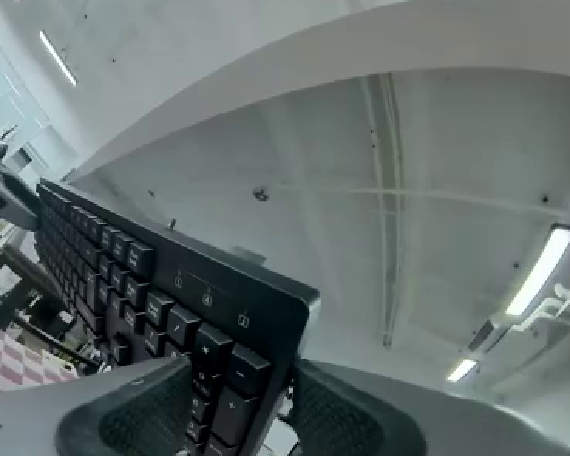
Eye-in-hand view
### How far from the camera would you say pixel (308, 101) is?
approximately 2415 mm

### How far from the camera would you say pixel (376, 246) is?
approximately 3388 mm

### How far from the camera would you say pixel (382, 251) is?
approximately 3369 mm

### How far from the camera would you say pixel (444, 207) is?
approximately 2380 mm

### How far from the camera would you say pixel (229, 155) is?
approximately 3595 mm

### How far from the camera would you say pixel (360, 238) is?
approximately 3452 mm

